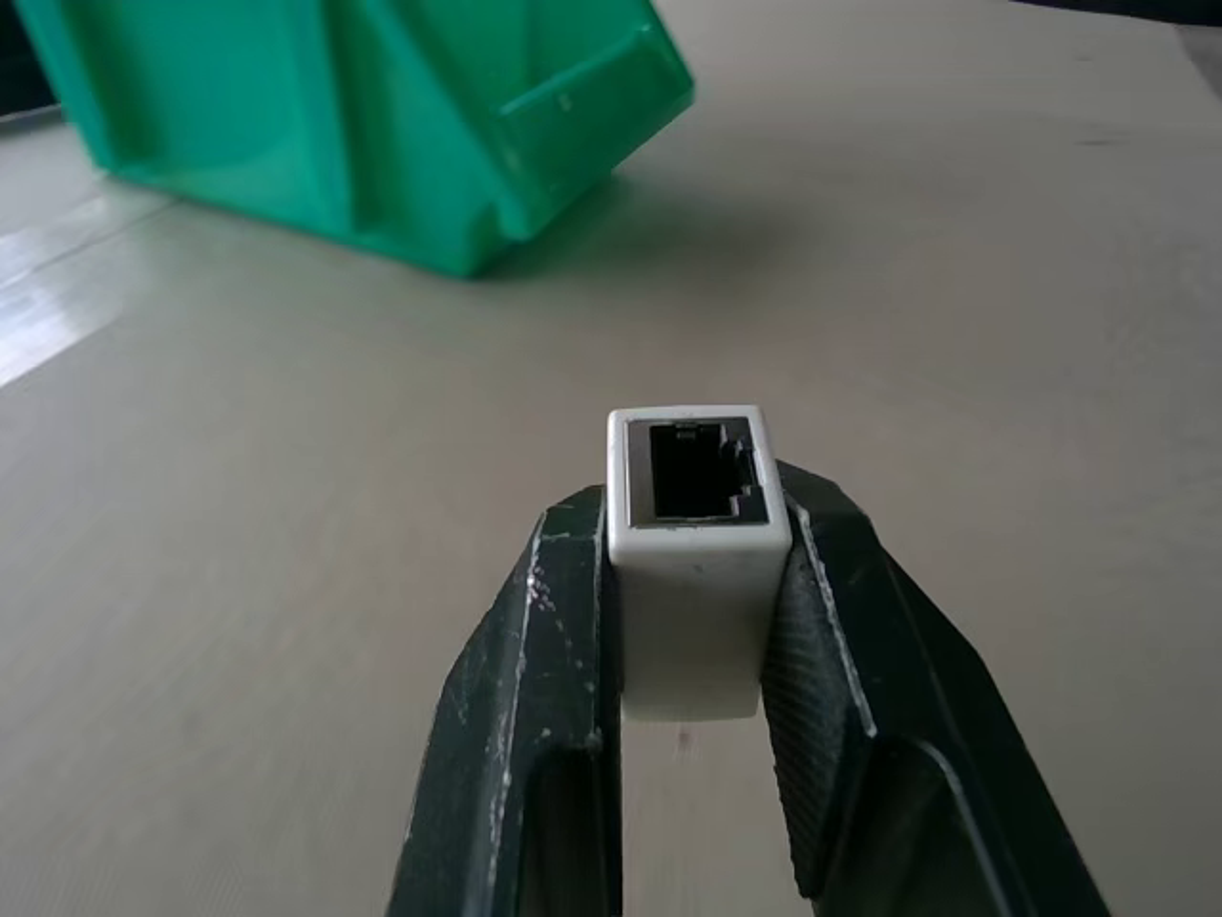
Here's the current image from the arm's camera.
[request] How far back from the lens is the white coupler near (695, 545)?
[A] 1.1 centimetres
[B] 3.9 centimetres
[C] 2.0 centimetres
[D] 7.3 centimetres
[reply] D
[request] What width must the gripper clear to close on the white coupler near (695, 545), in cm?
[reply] 1.7 centimetres
